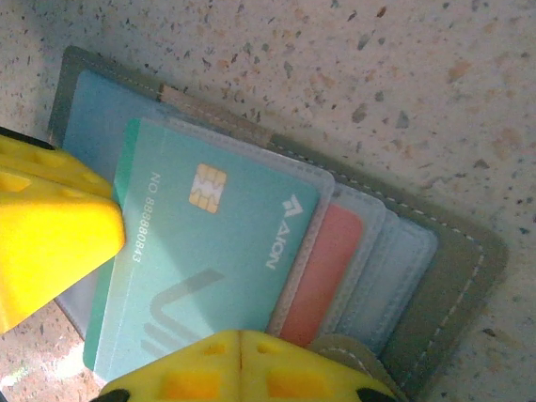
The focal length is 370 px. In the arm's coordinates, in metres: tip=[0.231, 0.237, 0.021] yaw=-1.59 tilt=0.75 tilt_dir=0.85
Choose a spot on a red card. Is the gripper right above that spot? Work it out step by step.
Red card: pixel (333, 266)
Where the gripper would land: (268, 335)
Offset right in the image ≈ 0.024 m
Offset up in the image ≈ 0.022 m
Image right, in the arm's axes = (cos(yaw), sin(yaw)) = (cos(-1.59), sin(-1.59)) = (-0.019, -1.000)
Image up, in the arm's axes = (-sin(yaw), cos(yaw)) = (1.000, -0.019)
Move = offset right * image right + offset up * image up = 0.024 * (-0.019, -1.000) + 0.022 * (1.000, -0.019) = (0.022, -0.024) m
New position = tip + move = (0.231, 0.237) + (0.022, -0.024) = (0.253, 0.213) m
Length of the move = sqrt(0.022^2 + (-0.024)^2) = 0.033 m
Lined up (within 0.02 m)? 0.033 >= 0.02, so no
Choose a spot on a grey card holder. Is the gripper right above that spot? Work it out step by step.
Grey card holder: pixel (461, 285)
Where the gripper would land: (268, 335)
Offset right in the image ≈ 0.048 m
Offset up in the image ≈ 0.019 m
Image right, in the arm's axes = (cos(yaw), sin(yaw)) = (cos(-1.59), sin(-1.59)) = (-0.019, -1.000)
Image up, in the arm's axes = (-sin(yaw), cos(yaw)) = (1.000, -0.019)
Move = offset right * image right + offset up * image up = 0.048 * (-0.019, -1.000) + 0.019 * (1.000, -0.019) = (0.018, -0.048) m
New position = tip + move = (0.231, 0.237) + (0.018, -0.048) = (0.249, 0.189) m
Length of the move = sqrt(0.018^2 + (-0.048)^2) = 0.051 m
Lined up (within 0.02 m)? 0.051 >= 0.02, so no
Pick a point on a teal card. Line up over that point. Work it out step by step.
Teal card: pixel (207, 266)
Where the gripper would land: (268, 335)
Offset right in the image ≈ -0.008 m
Offset up in the image ≈ 0.021 m
Image right, in the arm's axes = (cos(yaw), sin(yaw)) = (cos(-1.59), sin(-1.59)) = (-0.019, -1.000)
Image up, in the arm's axes = (-sin(yaw), cos(yaw)) = (1.000, -0.019)
Move = offset right * image right + offset up * image up = -0.008 * (-0.019, -1.000) + 0.021 * (1.000, -0.019) = (0.021, 0.008) m
New position = tip + move = (0.231, 0.237) + (0.021, 0.008) = (0.252, 0.245) m
Length of the move = sqrt(0.021^2 + 0.008^2) = 0.022 m
Lined up before moving (within 0.02 m)? 0.022 >= 0.02, so no
